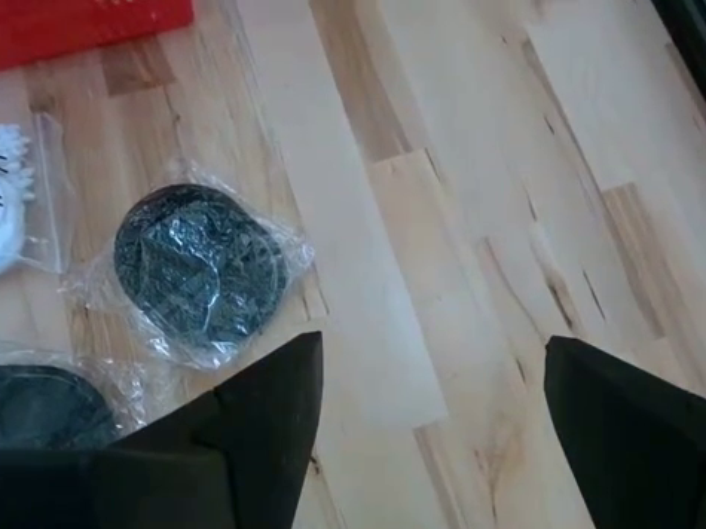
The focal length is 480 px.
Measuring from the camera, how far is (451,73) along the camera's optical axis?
300mm

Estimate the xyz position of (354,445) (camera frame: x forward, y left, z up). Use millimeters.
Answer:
(244, -1, -91)

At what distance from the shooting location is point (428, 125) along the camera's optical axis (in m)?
0.291

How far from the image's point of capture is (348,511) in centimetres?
23.6

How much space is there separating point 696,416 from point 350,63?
284 millimetres

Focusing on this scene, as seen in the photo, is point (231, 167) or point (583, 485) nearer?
point (583, 485)

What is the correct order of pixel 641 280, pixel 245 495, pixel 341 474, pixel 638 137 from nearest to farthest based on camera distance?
pixel 245 495 → pixel 341 474 → pixel 641 280 → pixel 638 137

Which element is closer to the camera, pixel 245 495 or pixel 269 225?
pixel 245 495

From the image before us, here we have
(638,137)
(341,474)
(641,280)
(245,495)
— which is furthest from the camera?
(638,137)

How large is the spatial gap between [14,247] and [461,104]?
0.256 meters

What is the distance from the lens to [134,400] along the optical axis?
0.818 feet

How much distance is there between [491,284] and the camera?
265 millimetres

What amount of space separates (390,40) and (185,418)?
29.2 centimetres

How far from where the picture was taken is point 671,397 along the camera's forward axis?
70mm

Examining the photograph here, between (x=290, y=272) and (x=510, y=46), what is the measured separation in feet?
0.663

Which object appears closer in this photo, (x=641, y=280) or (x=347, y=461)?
(x=347, y=461)

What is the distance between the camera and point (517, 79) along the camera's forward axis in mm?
299

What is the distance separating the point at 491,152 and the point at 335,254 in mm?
113

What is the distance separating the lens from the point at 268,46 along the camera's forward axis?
0.304 meters

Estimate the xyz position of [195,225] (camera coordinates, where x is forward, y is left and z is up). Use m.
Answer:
(0.264, 0.083, 0.021)

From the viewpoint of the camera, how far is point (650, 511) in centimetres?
6.7

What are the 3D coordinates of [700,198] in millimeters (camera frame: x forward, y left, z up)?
(278, -212, 40)

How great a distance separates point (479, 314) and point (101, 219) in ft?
0.700
